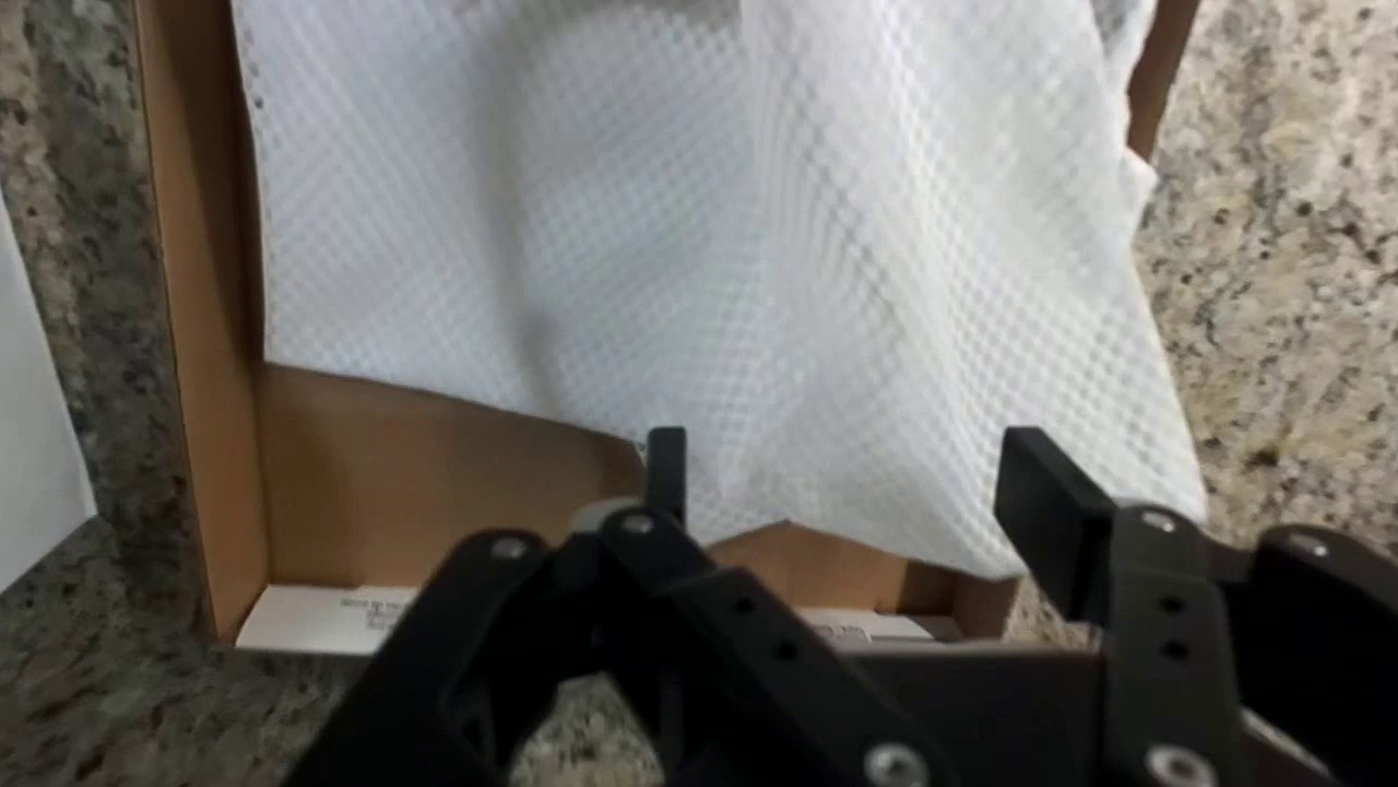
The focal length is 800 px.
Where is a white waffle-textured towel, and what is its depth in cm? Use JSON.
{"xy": [745, 220], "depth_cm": 25.9}
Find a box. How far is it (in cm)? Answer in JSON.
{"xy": [352, 471], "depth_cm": 34.0}
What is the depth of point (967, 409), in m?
0.275
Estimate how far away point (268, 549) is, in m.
0.347
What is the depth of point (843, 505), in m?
0.277
